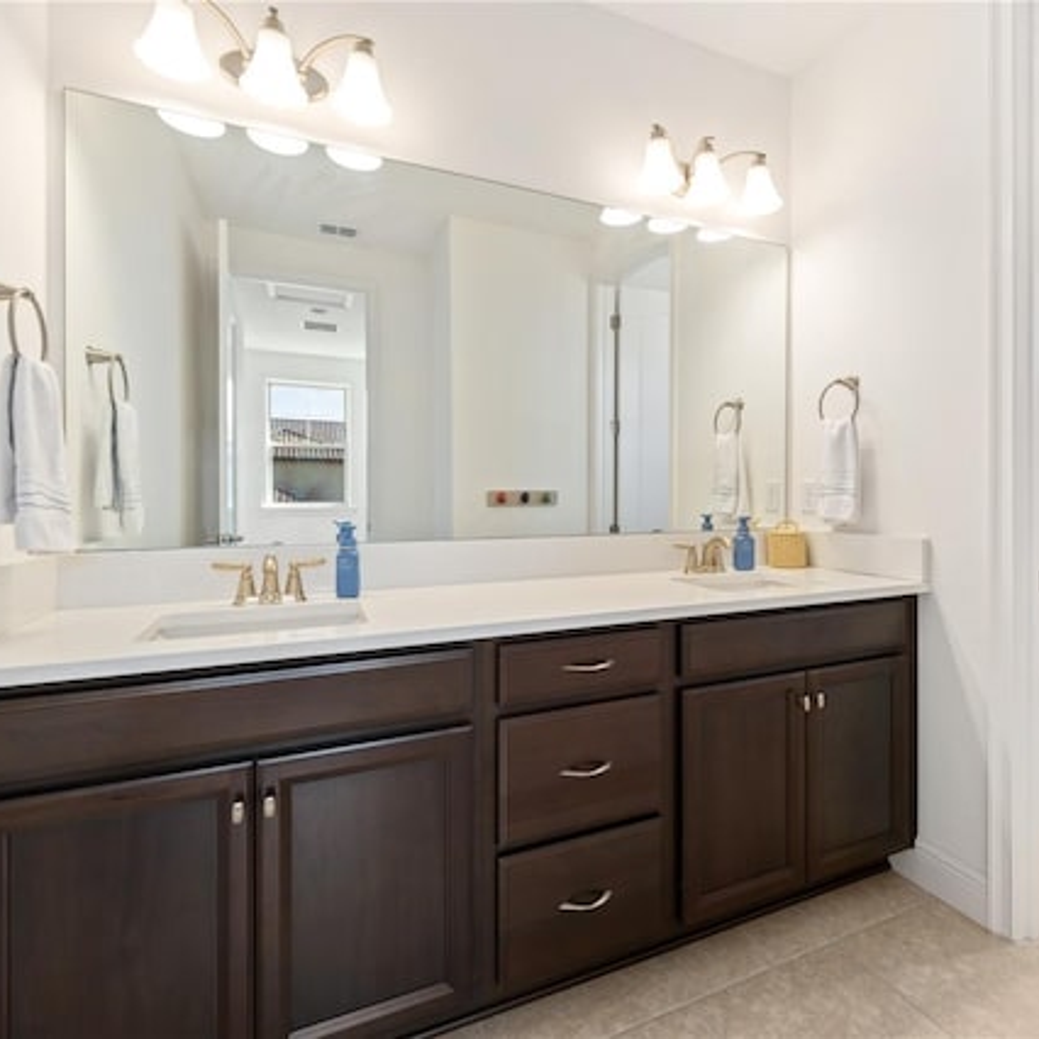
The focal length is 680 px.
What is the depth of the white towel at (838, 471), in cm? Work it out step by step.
Edge pixels: (841, 418), (837, 525)
Actual span ≈ 33.3 cm
Span in pixels = √((841 - 837)² + (525 - 418)²) = 107 px
Distance = focal length × actual span / span in pixels = 680 × 33.3 / 107 = 211.6 cm
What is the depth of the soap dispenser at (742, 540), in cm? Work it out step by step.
Edge pixels: (743, 516), (743, 571)
Actual span ≈ 18.1 cm
Span in pixels = 571 - 516 = 55 px
Distance = focal length × actual span / span in pixels = 680 × 18.1 / 55 = 223.8 cm
